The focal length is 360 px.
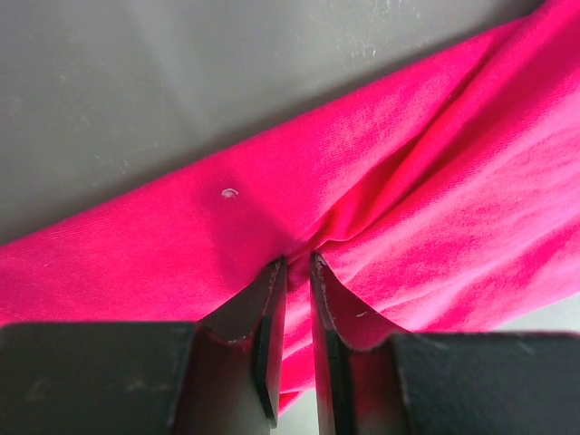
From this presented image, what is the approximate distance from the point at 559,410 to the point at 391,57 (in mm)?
103

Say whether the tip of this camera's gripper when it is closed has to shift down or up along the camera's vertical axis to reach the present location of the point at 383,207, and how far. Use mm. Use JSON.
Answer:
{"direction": "up", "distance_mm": 23}

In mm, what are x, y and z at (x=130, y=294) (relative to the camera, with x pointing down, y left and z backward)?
(30, 64, -136)

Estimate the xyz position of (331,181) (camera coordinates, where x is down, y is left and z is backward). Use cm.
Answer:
(-1.2, -1.2, -11.9)

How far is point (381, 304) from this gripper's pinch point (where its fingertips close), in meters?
0.045

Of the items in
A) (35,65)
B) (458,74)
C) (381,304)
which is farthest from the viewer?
(381,304)

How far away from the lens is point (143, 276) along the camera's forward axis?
13.2cm

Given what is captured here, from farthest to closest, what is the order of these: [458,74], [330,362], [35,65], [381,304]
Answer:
1. [381,304]
2. [458,74]
3. [35,65]
4. [330,362]

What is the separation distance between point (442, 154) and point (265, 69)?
68 mm

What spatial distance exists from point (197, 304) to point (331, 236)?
0.206ft

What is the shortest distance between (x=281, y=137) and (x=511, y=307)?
0.526 feet

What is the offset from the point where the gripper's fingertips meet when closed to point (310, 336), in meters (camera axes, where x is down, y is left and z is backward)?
(0.038, -0.007, -0.021)

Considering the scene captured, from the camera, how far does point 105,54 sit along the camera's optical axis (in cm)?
9.0

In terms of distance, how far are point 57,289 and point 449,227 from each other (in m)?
0.151

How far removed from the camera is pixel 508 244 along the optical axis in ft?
0.514

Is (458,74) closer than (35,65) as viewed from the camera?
No

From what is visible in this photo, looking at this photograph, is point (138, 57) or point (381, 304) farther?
point (381, 304)

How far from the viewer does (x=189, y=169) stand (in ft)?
0.370

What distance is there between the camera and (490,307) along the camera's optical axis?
18.4 centimetres

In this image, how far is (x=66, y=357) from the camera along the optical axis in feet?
0.107

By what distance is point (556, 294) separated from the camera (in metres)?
0.192

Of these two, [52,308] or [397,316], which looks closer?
[52,308]

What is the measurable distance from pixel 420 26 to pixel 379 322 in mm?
86

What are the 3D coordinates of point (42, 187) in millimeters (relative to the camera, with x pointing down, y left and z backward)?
(-10, 78, -108)

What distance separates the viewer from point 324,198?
0.403 feet

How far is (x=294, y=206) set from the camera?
123mm

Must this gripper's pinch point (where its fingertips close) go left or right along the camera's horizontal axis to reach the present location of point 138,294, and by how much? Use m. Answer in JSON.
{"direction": "left", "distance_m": 0.062}
